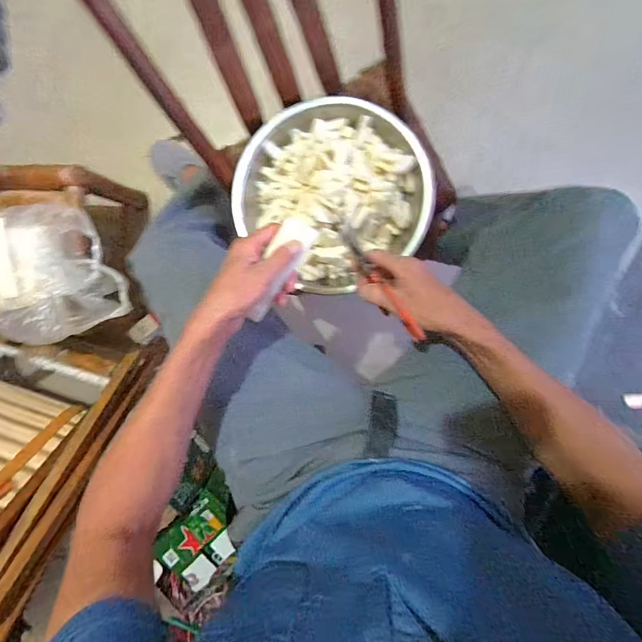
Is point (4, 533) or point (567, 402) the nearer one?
point (567, 402)

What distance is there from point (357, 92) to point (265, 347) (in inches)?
21.64

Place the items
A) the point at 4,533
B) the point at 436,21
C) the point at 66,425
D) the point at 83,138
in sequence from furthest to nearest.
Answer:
the point at 436,21
the point at 83,138
the point at 66,425
the point at 4,533

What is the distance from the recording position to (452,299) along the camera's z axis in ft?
1.415

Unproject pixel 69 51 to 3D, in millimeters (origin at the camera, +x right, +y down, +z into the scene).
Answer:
(-671, -717, 892)

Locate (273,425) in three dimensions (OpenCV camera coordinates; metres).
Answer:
(-0.064, 0.137, 0.492)

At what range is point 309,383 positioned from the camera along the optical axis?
0.522m

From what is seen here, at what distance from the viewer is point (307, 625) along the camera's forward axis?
251 millimetres

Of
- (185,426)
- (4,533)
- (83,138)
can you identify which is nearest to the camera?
(185,426)

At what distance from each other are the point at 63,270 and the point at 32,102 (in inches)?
25.71

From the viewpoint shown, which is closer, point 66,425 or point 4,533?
point 4,533

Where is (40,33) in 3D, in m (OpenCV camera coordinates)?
(-0.753, -0.770, 0.889)

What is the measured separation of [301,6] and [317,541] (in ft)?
2.229

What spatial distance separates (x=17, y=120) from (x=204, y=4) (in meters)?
0.847

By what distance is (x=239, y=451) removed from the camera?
481mm

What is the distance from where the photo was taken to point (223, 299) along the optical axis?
1.261 feet

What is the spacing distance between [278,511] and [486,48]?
4.431 ft

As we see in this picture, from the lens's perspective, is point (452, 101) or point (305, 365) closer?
point (305, 365)

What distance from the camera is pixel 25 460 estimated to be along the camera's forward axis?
2.469 ft

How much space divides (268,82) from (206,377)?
49.6 cm

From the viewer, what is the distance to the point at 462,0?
1.089 metres

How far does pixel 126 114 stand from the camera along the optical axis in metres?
0.961

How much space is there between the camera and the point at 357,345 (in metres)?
1.015
